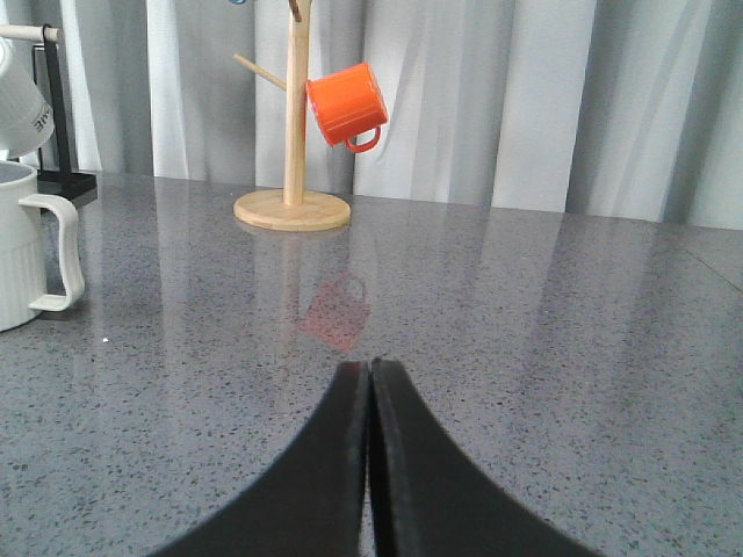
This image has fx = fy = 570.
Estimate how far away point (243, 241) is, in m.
0.559
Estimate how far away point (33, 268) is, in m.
0.378
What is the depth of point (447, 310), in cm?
45.3
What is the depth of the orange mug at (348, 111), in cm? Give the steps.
Physical span: about 7.0 cm
Opposite edges: (317, 121), (383, 100)
Apparent span = sqrt((383 - 317)^2 + (121 - 100)^2) = 69 px
Distance from the camera = focal length * physical span / apparent span = 570 * 7.0 / 69 = 57.8 cm
